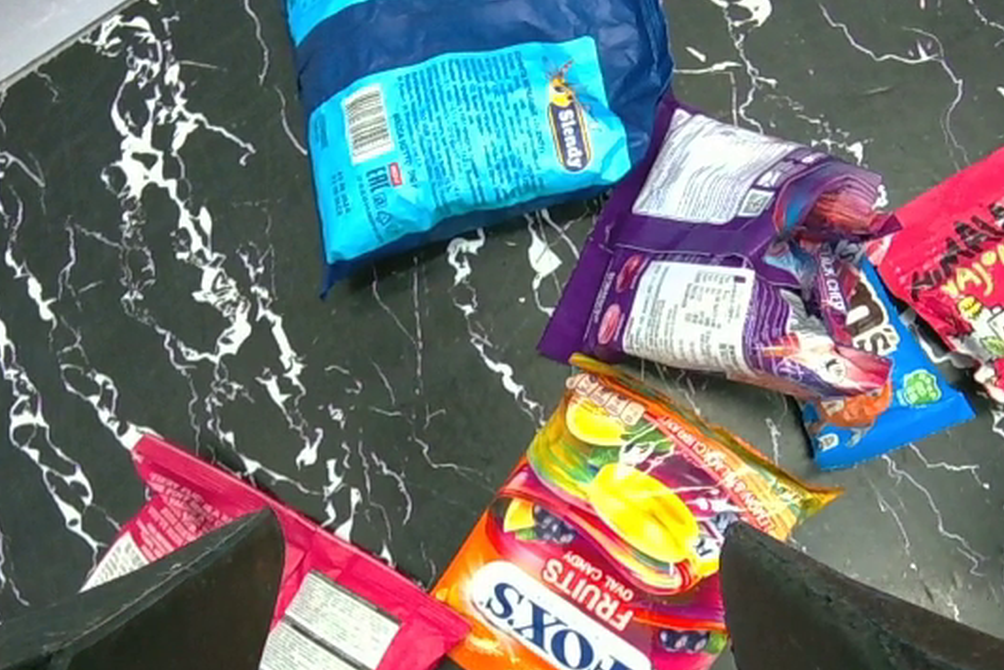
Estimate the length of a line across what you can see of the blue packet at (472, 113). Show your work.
Physical size ≈ 17.1 cm
Edge pixels: (308, 136), (667, 88)
Size in the image = sqrt((667 - 308)^2 + (136 - 88)^2) = 362 px
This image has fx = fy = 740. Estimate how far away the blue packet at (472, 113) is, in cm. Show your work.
Distance from the camera = focal length * physical size / size in the image = 740 * 17.1 / 362 = 35.0 cm
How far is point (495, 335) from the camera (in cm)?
37.5
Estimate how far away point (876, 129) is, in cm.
34.2
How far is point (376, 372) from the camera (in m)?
0.387
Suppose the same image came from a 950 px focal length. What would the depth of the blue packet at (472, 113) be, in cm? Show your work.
Distance from the camera = focal length * physical size / size in the image = 950 * 17.1 / 362 = 44.9 cm
